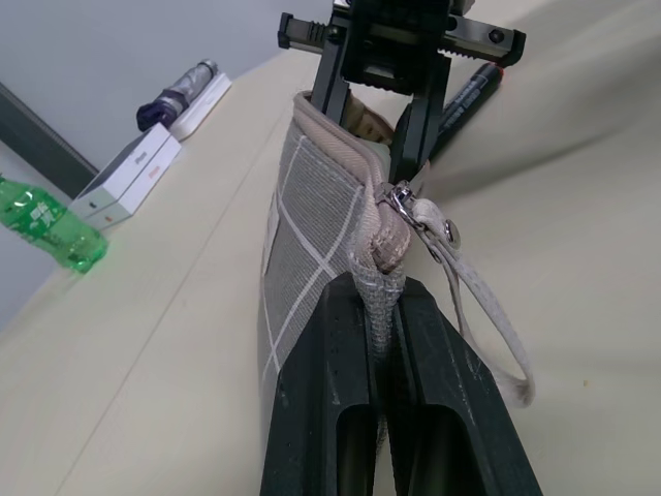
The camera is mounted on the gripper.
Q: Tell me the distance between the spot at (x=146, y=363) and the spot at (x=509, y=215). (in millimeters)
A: 258 millimeters.
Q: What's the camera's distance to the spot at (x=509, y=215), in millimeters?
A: 196 millimeters.
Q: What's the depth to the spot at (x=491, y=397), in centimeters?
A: 6.2 centimeters.
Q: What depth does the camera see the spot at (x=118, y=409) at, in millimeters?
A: 270 millimeters.
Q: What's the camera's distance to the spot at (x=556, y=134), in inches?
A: 8.5 inches.
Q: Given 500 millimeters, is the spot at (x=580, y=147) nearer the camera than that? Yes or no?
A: Yes.
